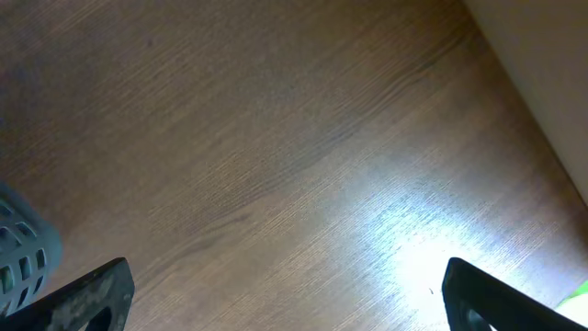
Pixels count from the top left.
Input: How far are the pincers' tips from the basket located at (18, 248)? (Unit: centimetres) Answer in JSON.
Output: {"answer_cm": 27.2}
